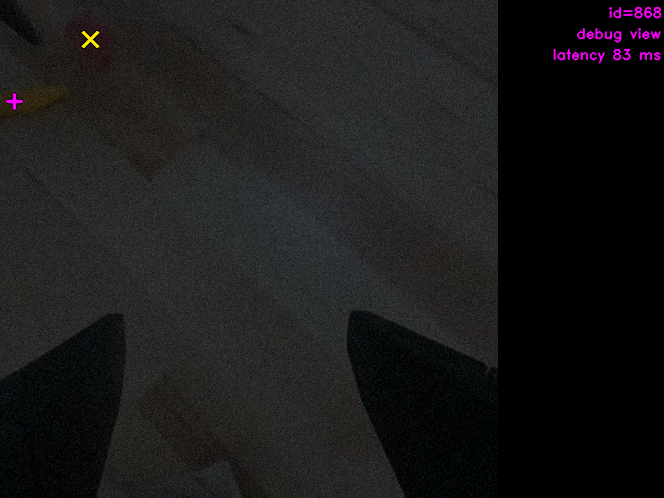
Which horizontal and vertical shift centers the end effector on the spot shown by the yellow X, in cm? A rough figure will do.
Left by 7 centimeters, up by 8 centimeters
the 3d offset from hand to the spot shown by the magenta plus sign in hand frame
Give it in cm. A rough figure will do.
Left by 12 centimeters, up by 5 centimeters, forward by 19 centimeters
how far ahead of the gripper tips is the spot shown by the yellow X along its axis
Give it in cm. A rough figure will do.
Approx. 19 centimeters
